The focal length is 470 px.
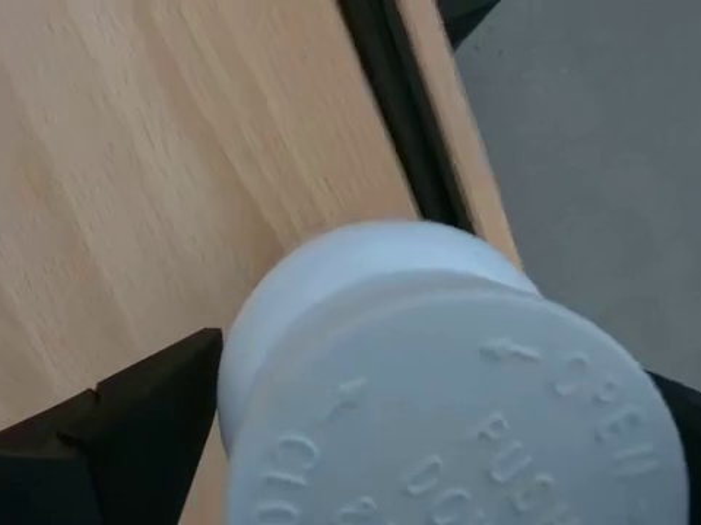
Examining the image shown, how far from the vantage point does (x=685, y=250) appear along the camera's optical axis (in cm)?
109.9

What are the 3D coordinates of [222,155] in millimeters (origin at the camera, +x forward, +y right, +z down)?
(169, -46, -39)

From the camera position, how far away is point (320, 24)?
169 millimetres

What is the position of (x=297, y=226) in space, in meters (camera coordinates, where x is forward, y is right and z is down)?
(0.174, -0.020, -0.013)

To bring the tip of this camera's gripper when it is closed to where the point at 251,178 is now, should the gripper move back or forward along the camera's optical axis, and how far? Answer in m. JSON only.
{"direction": "forward", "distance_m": 0.062}

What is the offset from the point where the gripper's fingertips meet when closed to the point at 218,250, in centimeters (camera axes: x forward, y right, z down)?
(6.3, -5.6, -2.4)

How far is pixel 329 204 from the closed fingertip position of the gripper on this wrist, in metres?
0.08

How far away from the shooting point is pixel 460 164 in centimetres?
20.7

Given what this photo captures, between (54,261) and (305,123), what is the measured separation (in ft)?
0.34

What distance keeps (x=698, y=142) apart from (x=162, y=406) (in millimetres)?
1329

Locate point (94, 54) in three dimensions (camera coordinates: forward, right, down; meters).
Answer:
(0.162, -0.090, -0.073)

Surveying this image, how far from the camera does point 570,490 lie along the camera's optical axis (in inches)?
2.47

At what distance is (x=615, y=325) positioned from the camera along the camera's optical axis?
1.10 m

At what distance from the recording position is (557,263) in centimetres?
107.1

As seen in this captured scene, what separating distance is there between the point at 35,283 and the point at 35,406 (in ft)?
0.15

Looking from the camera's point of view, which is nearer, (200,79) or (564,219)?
(200,79)

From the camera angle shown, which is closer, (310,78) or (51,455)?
(51,455)

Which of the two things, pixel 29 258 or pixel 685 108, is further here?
pixel 685 108

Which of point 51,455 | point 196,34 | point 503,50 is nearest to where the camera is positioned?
point 51,455

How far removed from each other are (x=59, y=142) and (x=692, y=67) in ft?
4.30

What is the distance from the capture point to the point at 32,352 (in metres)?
0.17

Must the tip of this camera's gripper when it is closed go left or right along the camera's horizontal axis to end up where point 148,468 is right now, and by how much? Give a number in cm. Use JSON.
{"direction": "left", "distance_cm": 3.8}

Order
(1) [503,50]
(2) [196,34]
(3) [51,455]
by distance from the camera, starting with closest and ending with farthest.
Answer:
(3) [51,455] < (2) [196,34] < (1) [503,50]

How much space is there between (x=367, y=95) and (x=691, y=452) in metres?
0.14

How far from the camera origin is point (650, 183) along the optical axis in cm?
107.9

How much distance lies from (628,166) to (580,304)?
32.5cm

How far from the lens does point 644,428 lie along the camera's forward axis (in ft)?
0.20
